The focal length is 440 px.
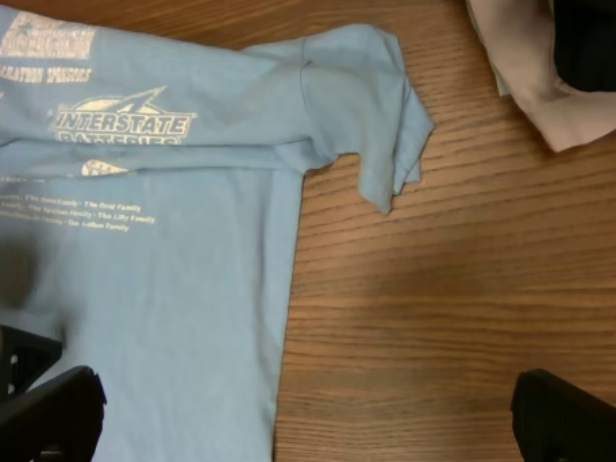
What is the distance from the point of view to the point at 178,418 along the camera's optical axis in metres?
0.35

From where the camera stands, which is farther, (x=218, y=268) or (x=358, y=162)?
(x=218, y=268)

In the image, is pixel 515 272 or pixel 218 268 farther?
pixel 218 268

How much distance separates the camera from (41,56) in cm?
35.1

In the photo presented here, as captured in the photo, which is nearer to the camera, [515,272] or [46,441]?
[46,441]

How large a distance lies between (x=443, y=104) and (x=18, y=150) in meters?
0.36

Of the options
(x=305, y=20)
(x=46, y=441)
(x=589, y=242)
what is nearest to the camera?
(x=46, y=441)

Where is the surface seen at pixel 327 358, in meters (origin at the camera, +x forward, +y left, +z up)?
(0.323, -0.014, -0.094)

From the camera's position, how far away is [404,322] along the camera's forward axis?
0.31 metres

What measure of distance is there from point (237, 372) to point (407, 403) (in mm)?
129

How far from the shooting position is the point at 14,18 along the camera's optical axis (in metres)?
0.36

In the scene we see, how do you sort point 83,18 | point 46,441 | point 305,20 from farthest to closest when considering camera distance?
point 83,18
point 305,20
point 46,441

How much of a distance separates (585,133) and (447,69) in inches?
3.83

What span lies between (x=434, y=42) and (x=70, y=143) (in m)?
0.30

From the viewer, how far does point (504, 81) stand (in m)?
0.26

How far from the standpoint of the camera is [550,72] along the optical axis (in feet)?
0.80

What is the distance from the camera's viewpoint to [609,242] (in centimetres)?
27.8

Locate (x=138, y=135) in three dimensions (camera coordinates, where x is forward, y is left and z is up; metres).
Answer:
(0.349, 0.135, 0.076)

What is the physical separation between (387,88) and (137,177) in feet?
0.69

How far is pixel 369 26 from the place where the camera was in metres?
0.30

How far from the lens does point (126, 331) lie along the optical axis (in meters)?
0.36

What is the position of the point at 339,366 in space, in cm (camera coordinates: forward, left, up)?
(32.1, -2.3, -10.0)
